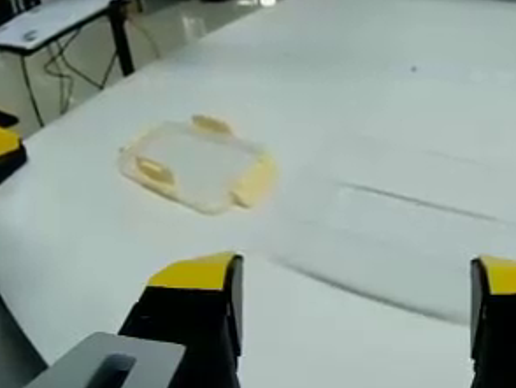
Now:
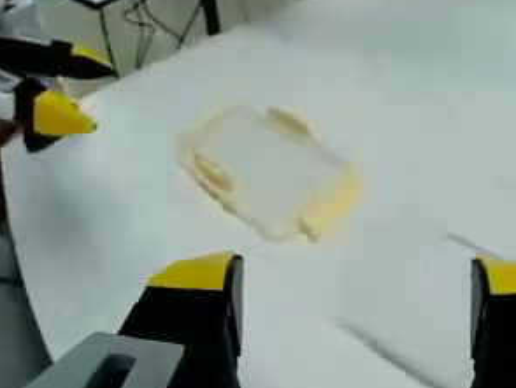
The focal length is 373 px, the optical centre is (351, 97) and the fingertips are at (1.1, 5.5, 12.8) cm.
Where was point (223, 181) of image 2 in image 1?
[165, 176]
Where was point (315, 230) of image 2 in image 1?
[246, 201]
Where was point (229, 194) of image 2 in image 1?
[170, 185]
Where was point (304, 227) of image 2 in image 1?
[237, 200]
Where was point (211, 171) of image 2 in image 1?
[153, 169]
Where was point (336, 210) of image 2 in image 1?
[263, 184]
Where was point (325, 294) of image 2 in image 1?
[262, 243]
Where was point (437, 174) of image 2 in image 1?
[346, 147]
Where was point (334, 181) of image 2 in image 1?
[257, 164]
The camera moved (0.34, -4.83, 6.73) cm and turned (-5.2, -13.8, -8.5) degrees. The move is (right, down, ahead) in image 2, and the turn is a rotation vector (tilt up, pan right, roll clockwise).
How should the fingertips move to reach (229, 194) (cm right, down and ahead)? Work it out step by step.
Same point in image 1: (170, 185)
Lens distortion: significant, but it mostly cancels in the depth
Corrected for the turn = (170, 185) rotated by (5.2, 13.8, 8.5) degrees = (265, 126)
Disparity in y = 126 − 194 = -68 px
Pixels from centre = 126 − 97 = 29 px
Depth = (focal length × move down − pixels from centre × move ahead) / disparity = (373 × (-4.83) − 29 × 6.73) / (-68) = (-1801.59 − 195.17) / (-68) = -1996.76 / (-68) = 29.4 cm
Right of the camera ≈ -10.3 cm
Down from the camera ≈ 8.1 cm
Offset = (right, down, depth) − fingertips = (-10.3, 8.1, 29.4) − (1.1, 5.5, 12.8) = (-11.4, 2.6, 16.6) cm
Between the fingers? no
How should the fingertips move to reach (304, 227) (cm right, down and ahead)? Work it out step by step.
Same point in image 1: (237, 200)
Lens distortion: small
Corrected for the turn = (237, 200) rotated by (5.2, 13.8, 8.5) degrees = (321, 150)
Disparity in y = 150 − 227 = -77 px
Pixels from centre = 150 − 97 = 53 px
Depth = (focal length × move down − pixels from centre × move ahead) / disparity = (373 × (-4.83) − 53 × 6.73) / (-77) = (-1801.59 − 356.69) / (-77) = -2158.28 / (-77) = 28.0 cm
Right of the camera ≈ -3.7 cm
Down from the camera ≈ 10.3 cm
Offset = (right, down, depth) − fingertips = (-3.7, 10.3, 28.0) − (1.1, 5.5, 12.8) = (-4.8, 4.8, 15.2) cm
Between the fingers? no
